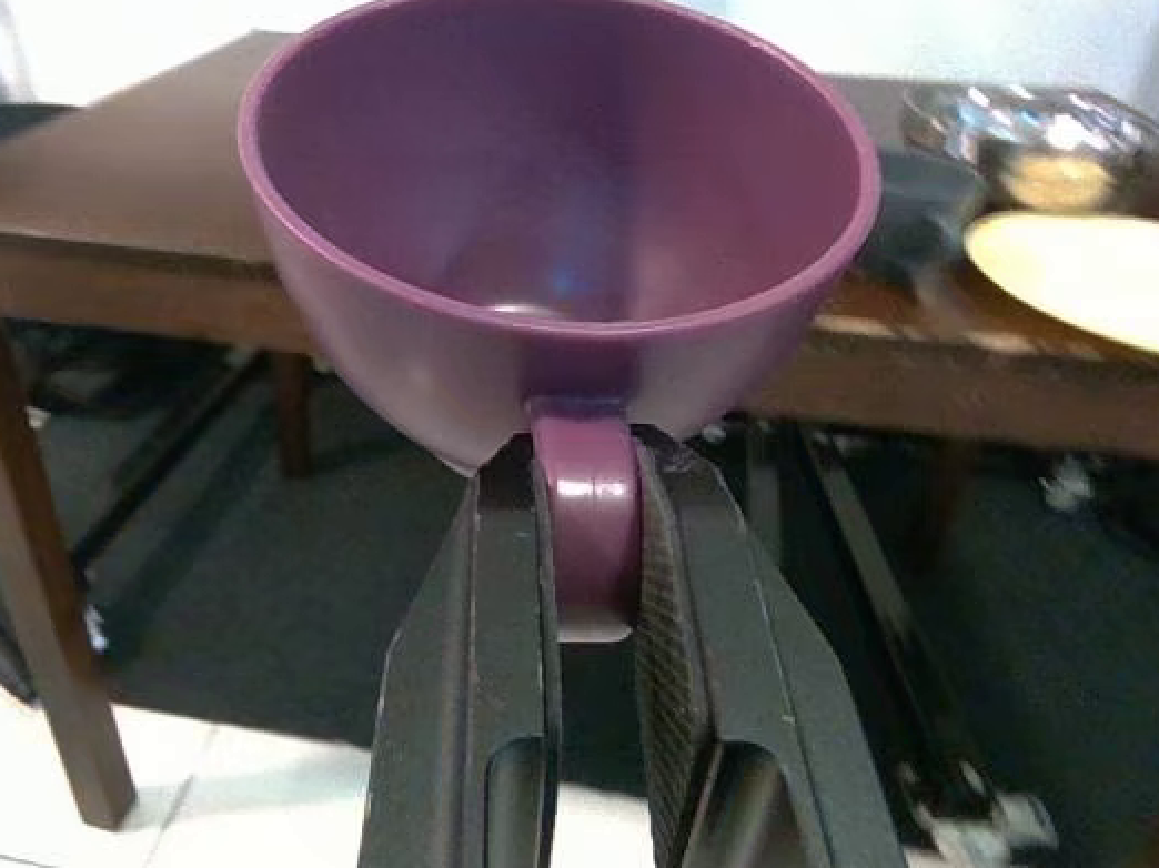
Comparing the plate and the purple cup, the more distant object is the plate.
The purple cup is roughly eight centimetres across.
